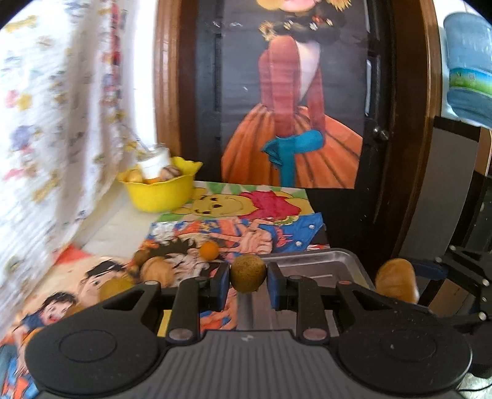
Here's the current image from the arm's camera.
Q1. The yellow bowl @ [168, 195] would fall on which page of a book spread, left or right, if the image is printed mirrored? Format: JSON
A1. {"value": "right"}

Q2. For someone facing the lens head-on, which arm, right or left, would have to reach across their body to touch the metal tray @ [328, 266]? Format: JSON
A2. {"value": "right"}

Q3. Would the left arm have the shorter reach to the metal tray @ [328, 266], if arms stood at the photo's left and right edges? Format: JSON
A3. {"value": "no"}

